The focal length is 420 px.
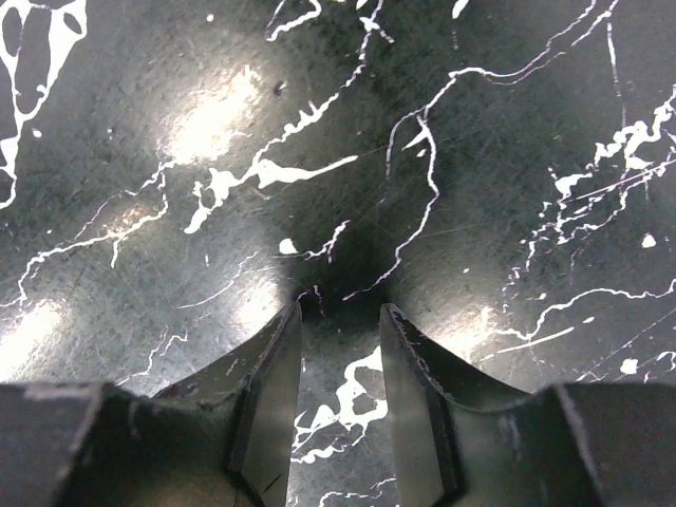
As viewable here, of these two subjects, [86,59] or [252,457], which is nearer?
[252,457]

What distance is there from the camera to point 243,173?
0.140 metres

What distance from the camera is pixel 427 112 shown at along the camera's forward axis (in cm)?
13.3

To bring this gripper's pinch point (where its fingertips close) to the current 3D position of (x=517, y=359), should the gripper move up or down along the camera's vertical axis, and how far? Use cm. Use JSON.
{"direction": "down", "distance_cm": 1.9}

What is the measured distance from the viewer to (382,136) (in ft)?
0.445

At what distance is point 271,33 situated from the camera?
0.128 meters

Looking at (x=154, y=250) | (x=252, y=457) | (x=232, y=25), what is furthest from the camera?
(x=154, y=250)

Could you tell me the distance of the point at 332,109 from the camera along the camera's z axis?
13.4 centimetres

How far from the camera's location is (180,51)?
13.0cm

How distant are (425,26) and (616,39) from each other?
5.9 cm

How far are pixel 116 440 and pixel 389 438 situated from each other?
0.148 meters

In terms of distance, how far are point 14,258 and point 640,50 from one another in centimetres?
22.4

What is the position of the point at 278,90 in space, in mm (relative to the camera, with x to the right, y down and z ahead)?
(-21, -54, 133)

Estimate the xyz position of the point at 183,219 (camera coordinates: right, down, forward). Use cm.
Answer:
(-5.6, -1.4, 14.5)

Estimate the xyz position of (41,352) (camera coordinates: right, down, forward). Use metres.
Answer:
(-0.118, 0.037, 0.161)

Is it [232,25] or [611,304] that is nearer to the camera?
[232,25]

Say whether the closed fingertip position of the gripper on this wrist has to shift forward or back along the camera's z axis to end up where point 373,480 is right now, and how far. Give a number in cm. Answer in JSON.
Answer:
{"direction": "forward", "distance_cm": 2.4}

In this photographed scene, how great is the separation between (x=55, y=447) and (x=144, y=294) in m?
0.132

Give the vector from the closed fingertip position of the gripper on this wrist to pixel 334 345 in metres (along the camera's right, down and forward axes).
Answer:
(-0.001, 0.014, 0.007)

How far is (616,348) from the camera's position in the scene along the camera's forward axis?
15.4cm

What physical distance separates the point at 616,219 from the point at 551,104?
0.046 m

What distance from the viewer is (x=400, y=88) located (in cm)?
13.2

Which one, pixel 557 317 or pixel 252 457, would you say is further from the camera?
pixel 557 317

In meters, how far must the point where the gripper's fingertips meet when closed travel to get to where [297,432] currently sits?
0.057

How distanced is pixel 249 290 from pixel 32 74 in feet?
0.328

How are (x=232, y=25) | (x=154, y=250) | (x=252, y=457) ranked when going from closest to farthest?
(x=252, y=457)
(x=232, y=25)
(x=154, y=250)

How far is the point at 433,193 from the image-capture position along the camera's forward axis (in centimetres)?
14.0
